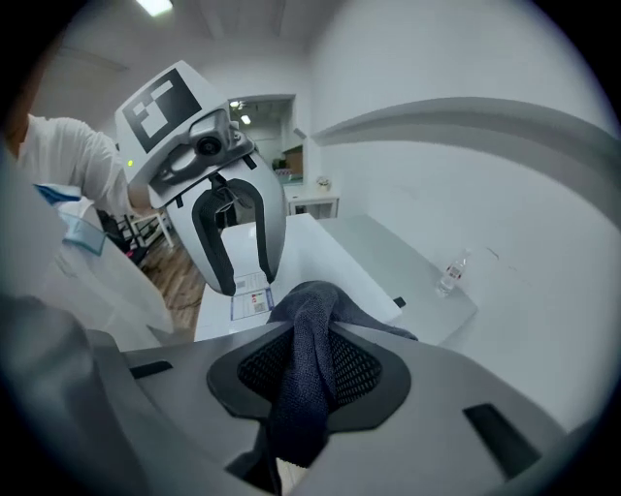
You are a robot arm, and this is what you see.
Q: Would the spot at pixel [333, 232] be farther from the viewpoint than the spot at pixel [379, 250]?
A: yes
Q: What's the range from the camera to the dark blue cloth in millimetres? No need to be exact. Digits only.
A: 104
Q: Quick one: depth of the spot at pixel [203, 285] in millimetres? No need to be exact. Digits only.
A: 1573
